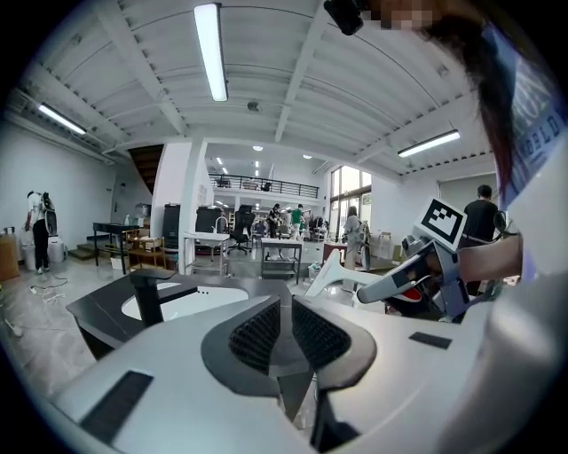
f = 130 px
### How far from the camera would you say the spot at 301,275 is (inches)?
About 108.8 in.

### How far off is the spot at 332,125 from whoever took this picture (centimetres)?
Estimated at 200.0 cm.

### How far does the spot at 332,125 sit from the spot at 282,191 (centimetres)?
280.4 cm

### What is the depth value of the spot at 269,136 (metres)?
The spot at 269,136 sits about 2.362 m away.

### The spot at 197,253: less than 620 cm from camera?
Yes

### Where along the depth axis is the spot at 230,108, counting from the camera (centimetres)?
About 169.6 cm from the camera.

